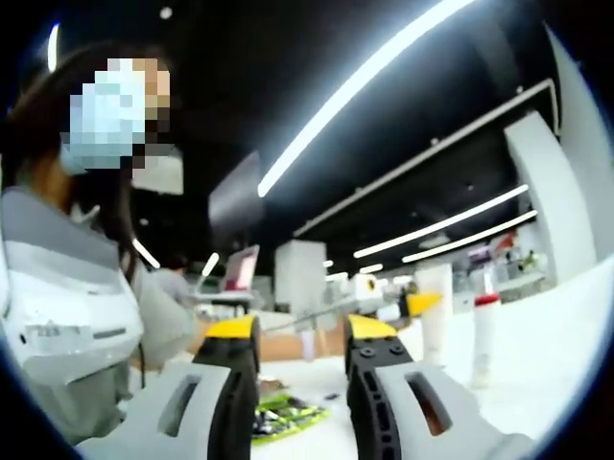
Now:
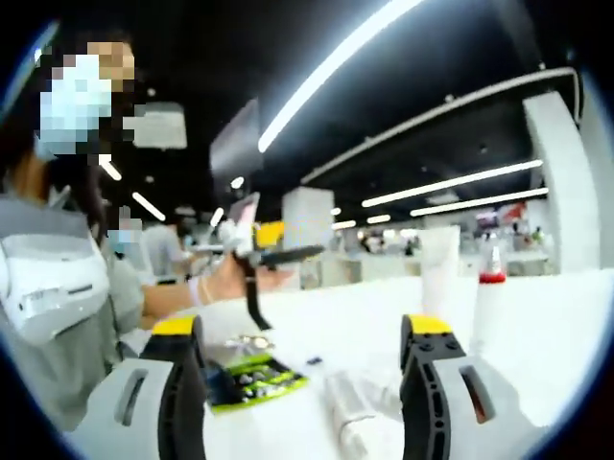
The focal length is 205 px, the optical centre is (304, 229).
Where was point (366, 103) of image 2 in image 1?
[357, 154]
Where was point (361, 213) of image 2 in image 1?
[353, 264]
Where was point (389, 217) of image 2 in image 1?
[381, 265]
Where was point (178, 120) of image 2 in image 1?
[177, 166]
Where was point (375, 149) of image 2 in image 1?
[366, 199]
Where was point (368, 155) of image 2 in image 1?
[360, 205]
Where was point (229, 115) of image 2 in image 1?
[226, 165]
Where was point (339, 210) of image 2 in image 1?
[331, 262]
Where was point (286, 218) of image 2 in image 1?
[278, 271]
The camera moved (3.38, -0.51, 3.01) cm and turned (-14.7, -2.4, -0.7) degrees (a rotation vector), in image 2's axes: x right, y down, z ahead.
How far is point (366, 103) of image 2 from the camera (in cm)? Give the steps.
Same point in image 1: (357, 154)
Lens distortion: too large to triangulate
Depth by eye ≈ 230.9 cm
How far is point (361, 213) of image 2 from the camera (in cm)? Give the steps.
Same point in image 1: (353, 264)
Lens distortion: small
With the camera's turn undone = (353, 264) rotated by (14.7, 2.4, 0.7) degrees = (362, 212)
Parallax in x = 362 - 361 = 1 px, too small to triangulate
Depth by eye ≈ 580.2 cm
